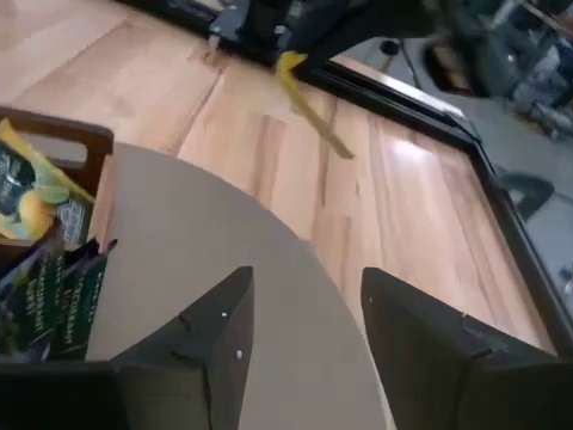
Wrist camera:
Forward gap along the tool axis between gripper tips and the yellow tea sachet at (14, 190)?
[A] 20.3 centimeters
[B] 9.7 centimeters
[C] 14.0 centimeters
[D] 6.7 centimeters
[B]
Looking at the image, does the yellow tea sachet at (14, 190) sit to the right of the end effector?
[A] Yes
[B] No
[B]
